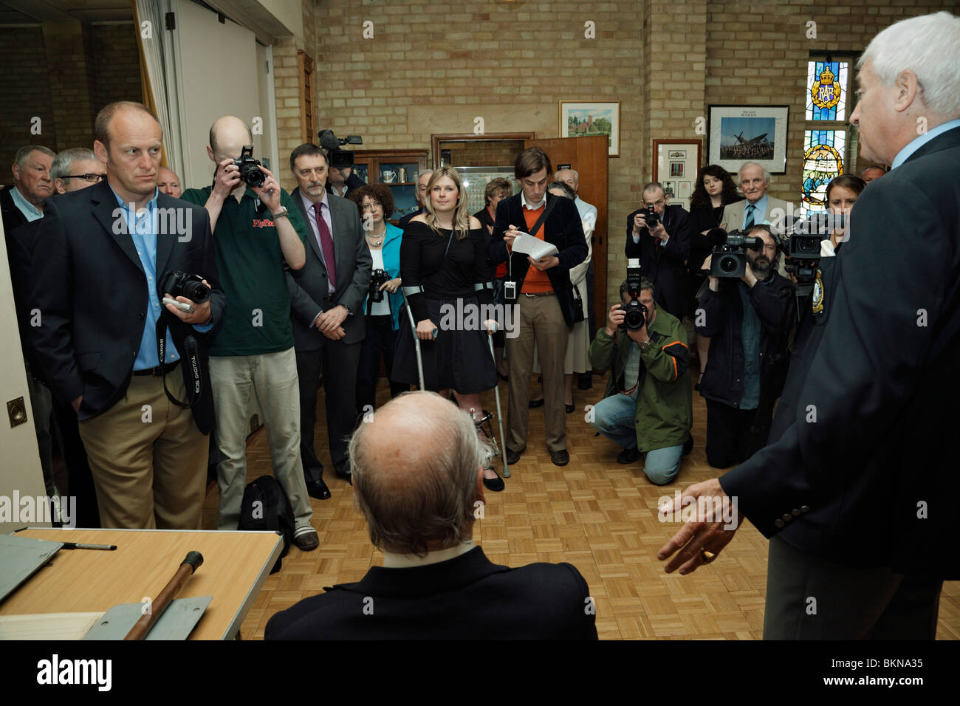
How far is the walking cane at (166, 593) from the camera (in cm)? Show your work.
Edges: (199, 552), (132, 641)
Actual size ≈ 21.3 cm
Apparent size = sqrt((199 - 132)^2 + (641 - 552)^2) = 111 px
Focal length ≈ 650 px
Depth = focal length * actual size / apparent size = 650 * 21.3 / 111 = 124.7 cm
